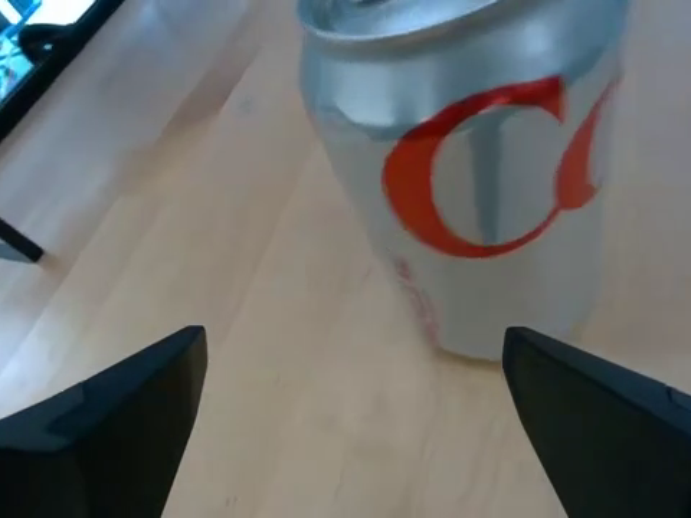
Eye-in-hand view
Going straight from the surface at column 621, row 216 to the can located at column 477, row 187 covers 110 millimeters.
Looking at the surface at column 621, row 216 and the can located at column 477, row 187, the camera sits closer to the can located at column 477, row 187.
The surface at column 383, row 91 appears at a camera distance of 91 millimeters.
